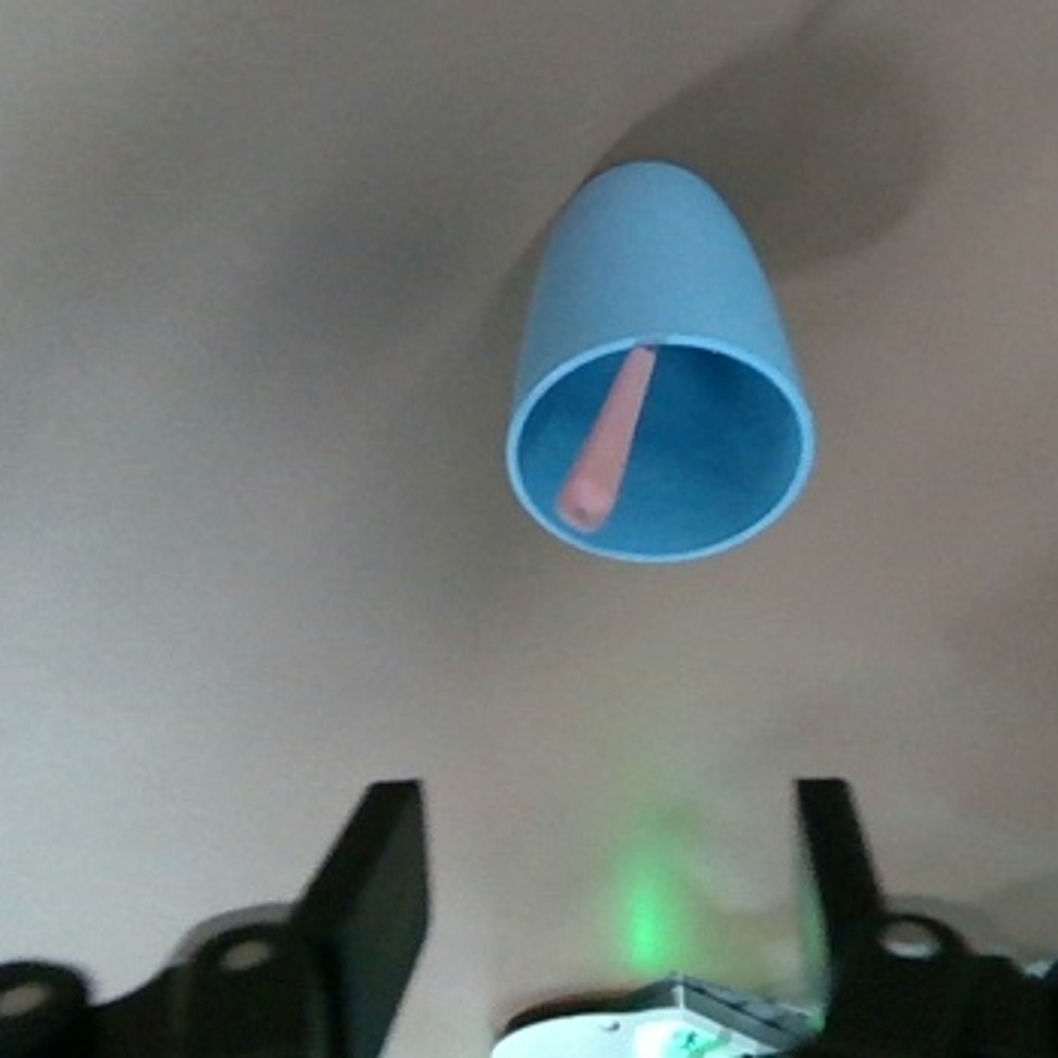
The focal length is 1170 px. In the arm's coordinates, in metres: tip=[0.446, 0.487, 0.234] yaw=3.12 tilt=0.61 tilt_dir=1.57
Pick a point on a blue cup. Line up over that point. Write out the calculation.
Blue cup: at (651, 264)
Going straight down, the gripper lands at: (621, 74)
Offset right in the picture ≈ 0.007 m
Offset up in the picture ≈ -0.017 m
Picture right, in the arm's axes = (cos(yaw), sin(yaw)) = (cos(3.12), sin(3.12)) = (-1.000, 0.022)
Picture up, in the arm's axes = (-sin(yaw), cos(yaw)) = (-0.022, -1.000)
Move = offset right × picture right + offset up × picture up = 0.007 × (-1.000, 0.022) + (-0.017) × (-0.022, -1.000) = (-0.007, 0.017) m
Goal = tip + move = (0.446, 0.487) + (-0.007, 0.017) = (0.439, 0.504) m
Distance to move = √((-0.007)² + 0.017²) = 0.018 m
Lined up before moving (within 0.02 m)? 0.018 < 0.02, so yes
